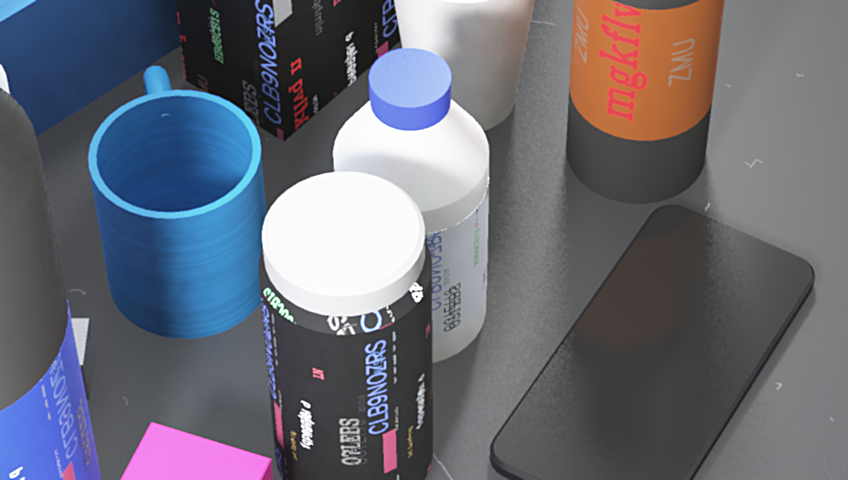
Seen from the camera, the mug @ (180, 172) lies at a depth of 1.019 m.
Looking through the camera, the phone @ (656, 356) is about 0.983 m away.
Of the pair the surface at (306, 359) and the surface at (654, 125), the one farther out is the surface at (654, 125).
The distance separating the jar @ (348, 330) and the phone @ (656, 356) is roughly 0.178 m.
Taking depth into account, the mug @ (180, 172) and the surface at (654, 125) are 0.195 m apart.
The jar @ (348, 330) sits 0.852 m from the camera.
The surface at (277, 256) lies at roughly 0.848 m from the camera.
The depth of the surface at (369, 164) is 0.919 m.
